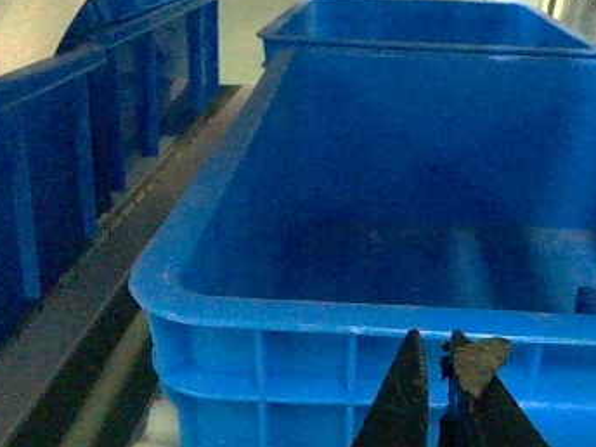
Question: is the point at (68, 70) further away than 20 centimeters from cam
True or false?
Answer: true

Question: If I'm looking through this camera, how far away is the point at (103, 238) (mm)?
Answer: 612 millimeters

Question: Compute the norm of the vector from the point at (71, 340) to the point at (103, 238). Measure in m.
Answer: 0.175 meters

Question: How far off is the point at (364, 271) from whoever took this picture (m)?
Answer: 0.561 meters

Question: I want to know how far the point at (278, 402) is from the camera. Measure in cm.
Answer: 20.5 centimeters

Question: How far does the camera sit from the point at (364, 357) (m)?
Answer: 0.199 meters

